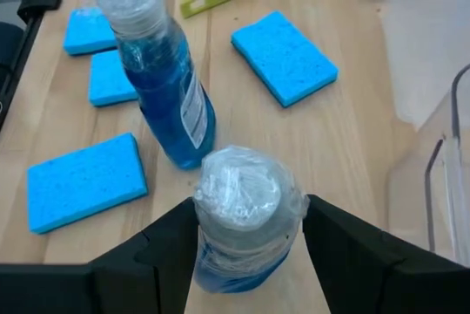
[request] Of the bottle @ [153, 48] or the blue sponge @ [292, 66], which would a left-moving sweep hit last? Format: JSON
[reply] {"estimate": "the bottle"}
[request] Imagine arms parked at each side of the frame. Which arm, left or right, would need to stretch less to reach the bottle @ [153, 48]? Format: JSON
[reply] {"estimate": "left"}
